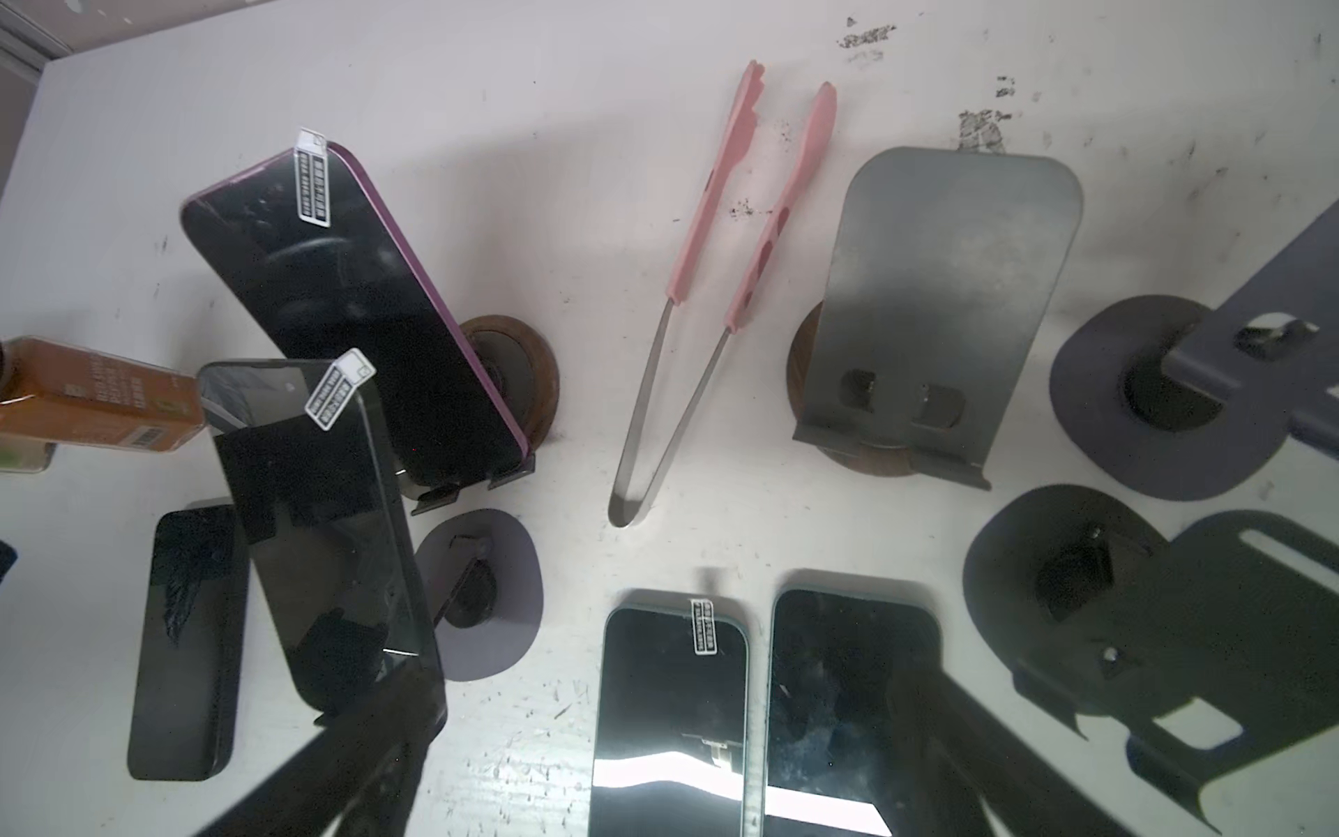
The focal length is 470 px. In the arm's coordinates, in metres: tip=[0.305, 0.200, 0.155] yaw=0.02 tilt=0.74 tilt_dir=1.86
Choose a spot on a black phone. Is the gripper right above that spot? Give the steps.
Black phone: pixel (183, 716)
Spot straight below the gripper: (731, 594)
Error right in the image ≈ -0.327 m
Error up in the image ≈ -0.069 m
Image right, in the arm's axes = (cos(yaw), sin(yaw)) = (cos(0.02), sin(0.02)) = (1.000, 0.020)
Image up, in the arm's axes = (-sin(yaw), cos(yaw)) = (-0.020, 1.000)
Move = error right × image right + error up × image up = -0.327 × (1.000, 0.020) + (-0.069) × (-0.020, 1.000) = (-0.326, -0.076) m
New position = tip + move = (0.305, 0.200) + (-0.326, -0.076) = (-0.021, 0.124) m
Distance to move = √((-0.326)² + (-0.076)²) = 0.335 m
Lined up (within 0.02 m)? 0.335 ≥ 0.02, so no
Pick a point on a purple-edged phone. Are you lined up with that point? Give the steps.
Purple-edged phone: pixel (332, 286)
Spot straight below the gripper: (731, 594)
Error right in the image ≈ -0.144 m
Error up in the image ≈ 0.117 m
Image right, in the arm's axes = (cos(yaw), sin(yaw)) = (cos(0.02), sin(0.02)) = (1.000, 0.020)
Image up, in the arm's axes = (-sin(yaw), cos(yaw)) = (-0.020, 1.000)
Move = error right × image right + error up × image up = -0.144 × (1.000, 0.020) + 0.117 × (-0.020, 1.000) = (-0.146, 0.114) m
New position = tip + move = (0.305, 0.200) + (-0.146, 0.114) = (0.159, 0.314) m
Distance to move = √((-0.146)² + 0.114²) = 0.185 m
Lined up (within 0.02 m)? 0.185 ≥ 0.02, so no
